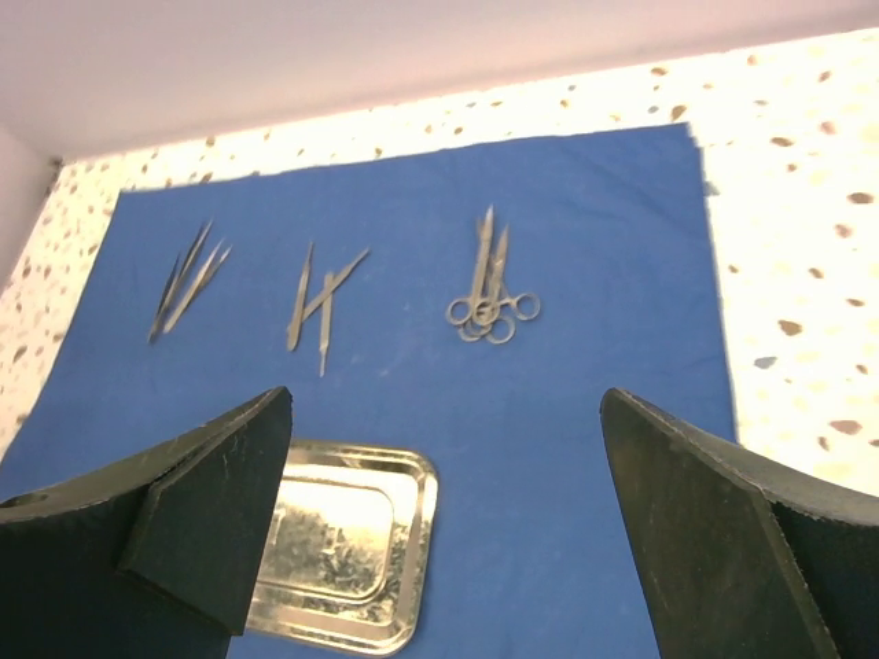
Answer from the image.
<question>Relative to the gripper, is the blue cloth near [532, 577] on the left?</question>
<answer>Nope.</answer>
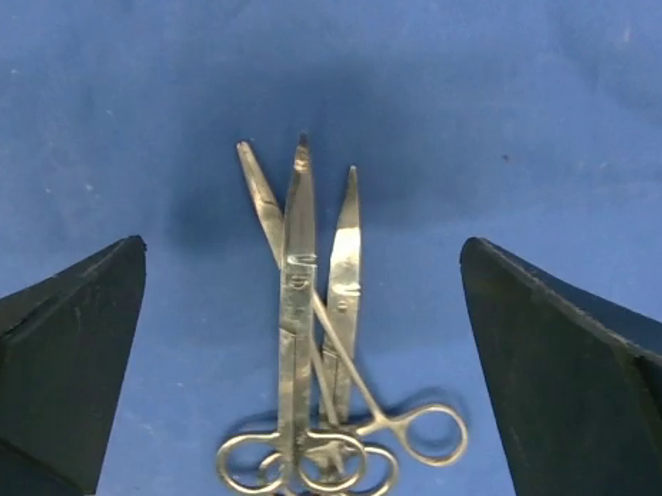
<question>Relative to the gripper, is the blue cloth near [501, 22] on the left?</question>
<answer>Nope.</answer>
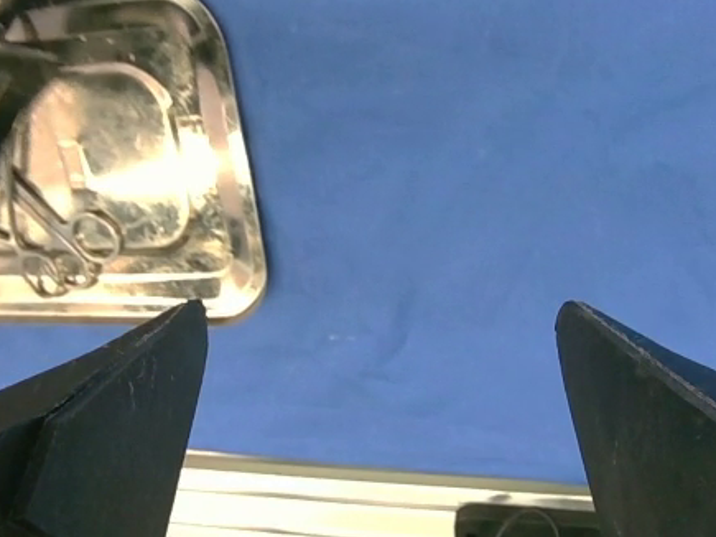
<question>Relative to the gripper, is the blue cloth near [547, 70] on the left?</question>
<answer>Nope.</answer>
